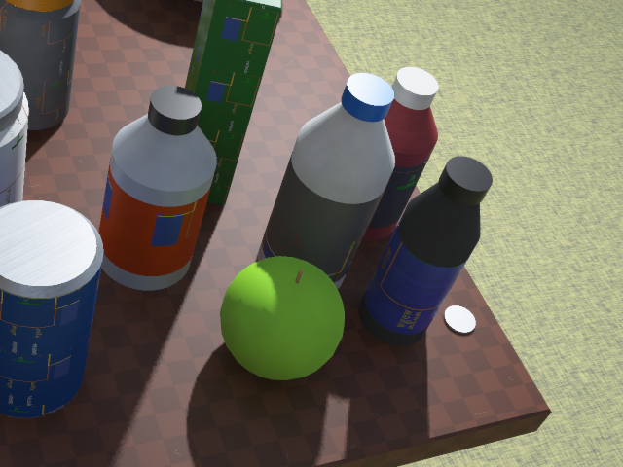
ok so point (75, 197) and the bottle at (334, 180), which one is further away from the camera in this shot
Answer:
Point (75, 197)
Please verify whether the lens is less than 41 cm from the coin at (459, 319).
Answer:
No
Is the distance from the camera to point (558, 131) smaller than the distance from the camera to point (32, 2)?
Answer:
No
